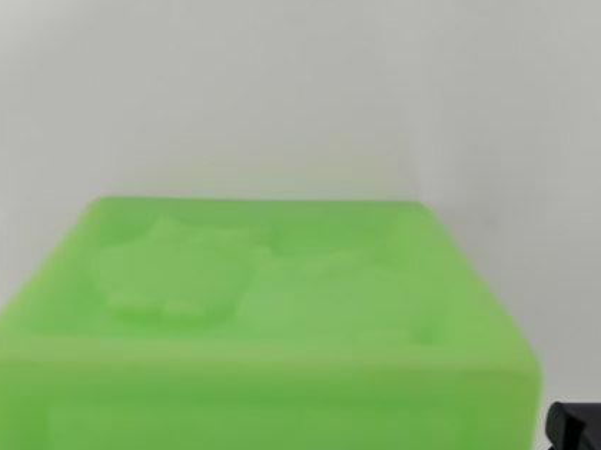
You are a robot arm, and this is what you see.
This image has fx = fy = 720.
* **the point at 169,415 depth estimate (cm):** 7
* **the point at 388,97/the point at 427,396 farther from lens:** point at 388,97
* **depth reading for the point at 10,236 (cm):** 12
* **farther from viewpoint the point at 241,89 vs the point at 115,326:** point at 241,89
